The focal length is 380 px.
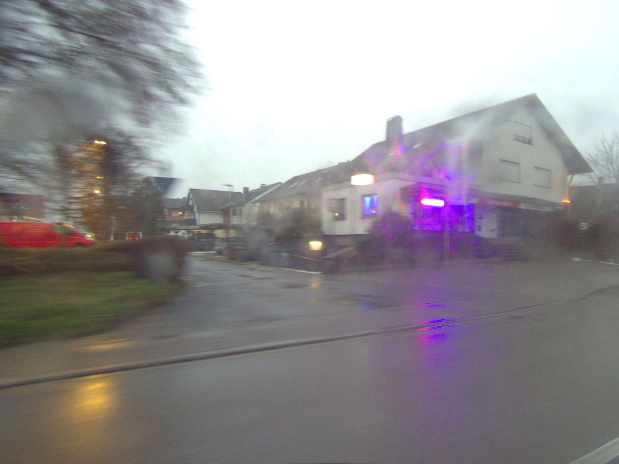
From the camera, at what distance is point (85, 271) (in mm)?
10934

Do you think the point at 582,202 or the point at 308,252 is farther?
the point at 582,202

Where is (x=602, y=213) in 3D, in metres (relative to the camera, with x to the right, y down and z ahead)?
(18.99, -1.15, 23.50)

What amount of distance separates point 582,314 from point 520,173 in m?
22.4

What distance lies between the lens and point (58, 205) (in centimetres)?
1883

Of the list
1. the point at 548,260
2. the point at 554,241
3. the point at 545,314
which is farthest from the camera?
the point at 554,241

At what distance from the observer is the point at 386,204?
2035 cm

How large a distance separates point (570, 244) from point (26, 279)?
29.3 m

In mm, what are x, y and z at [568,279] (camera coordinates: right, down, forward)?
(8999, 1595, 12667)

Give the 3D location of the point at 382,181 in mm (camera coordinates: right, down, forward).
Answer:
(3994, -2635, 20680)

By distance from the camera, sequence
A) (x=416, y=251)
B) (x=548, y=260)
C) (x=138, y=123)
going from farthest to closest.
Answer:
(x=548, y=260) > (x=416, y=251) > (x=138, y=123)

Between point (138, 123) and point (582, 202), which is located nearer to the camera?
point (138, 123)

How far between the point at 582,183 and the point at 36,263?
41256mm

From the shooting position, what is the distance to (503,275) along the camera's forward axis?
13.9m

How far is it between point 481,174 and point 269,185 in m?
42.4

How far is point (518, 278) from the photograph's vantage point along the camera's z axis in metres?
12.9

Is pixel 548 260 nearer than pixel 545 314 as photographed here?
No

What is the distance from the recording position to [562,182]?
30.1 meters

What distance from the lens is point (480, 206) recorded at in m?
23.9

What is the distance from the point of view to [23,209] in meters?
12.3

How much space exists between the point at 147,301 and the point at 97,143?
3.14 m

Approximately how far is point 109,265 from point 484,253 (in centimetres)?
1745

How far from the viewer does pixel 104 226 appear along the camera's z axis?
25.5 metres
